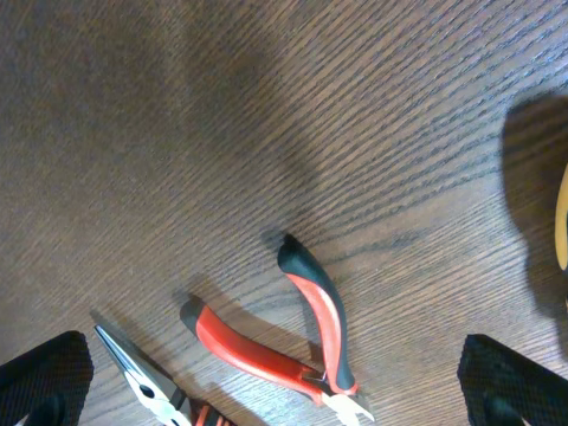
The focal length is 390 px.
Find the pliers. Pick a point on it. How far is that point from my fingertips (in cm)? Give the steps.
Where the fingertips would meet: pixel (273, 352), depth ≈ 9.5 cm
Pliers: pixel (161, 395), depth ≈ 20.7 cm
Forward = object depth - fingertip depth = 20.7 - 9.5 = 11.2 cm
Right of the fingertips ≈ -6.1 cm
Down from the fingertips ≈ 6.5 cm
Distance = √(forward² + right² + down²) = √(11.2² + (-6.1)² + 6.5²) = 14.3 cm
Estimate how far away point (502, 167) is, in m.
0.13
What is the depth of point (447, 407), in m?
0.19
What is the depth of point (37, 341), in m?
0.23
